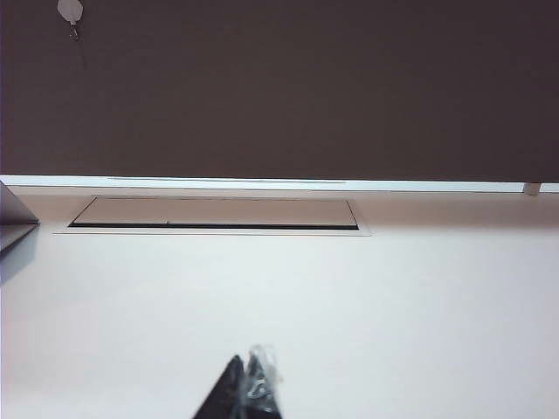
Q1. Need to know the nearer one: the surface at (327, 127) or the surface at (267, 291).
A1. The surface at (267, 291).

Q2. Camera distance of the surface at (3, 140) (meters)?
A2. Approximately 0.577 m.

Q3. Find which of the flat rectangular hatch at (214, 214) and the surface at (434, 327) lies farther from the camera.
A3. The flat rectangular hatch at (214, 214).

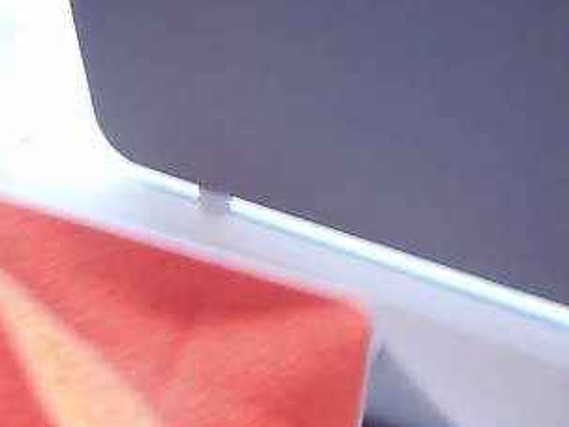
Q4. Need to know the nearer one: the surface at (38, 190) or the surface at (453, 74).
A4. The surface at (453, 74).

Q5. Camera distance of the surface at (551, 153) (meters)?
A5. Approximately 0.449 m.

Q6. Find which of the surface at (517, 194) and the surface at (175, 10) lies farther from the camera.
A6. The surface at (175, 10).

